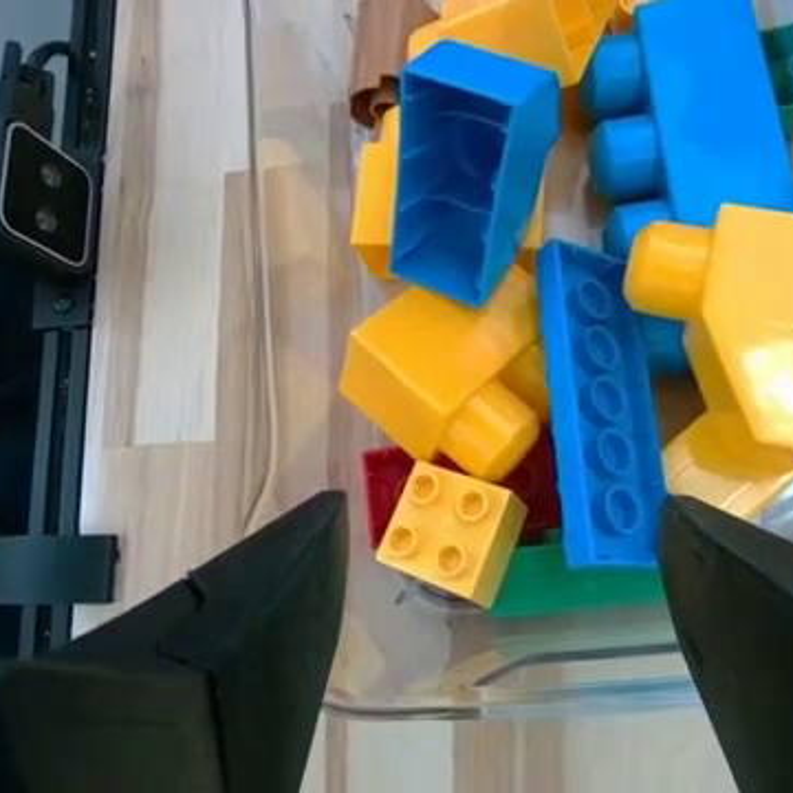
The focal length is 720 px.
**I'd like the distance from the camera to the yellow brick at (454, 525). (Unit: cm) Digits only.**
20.1

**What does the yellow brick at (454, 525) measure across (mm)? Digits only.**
35

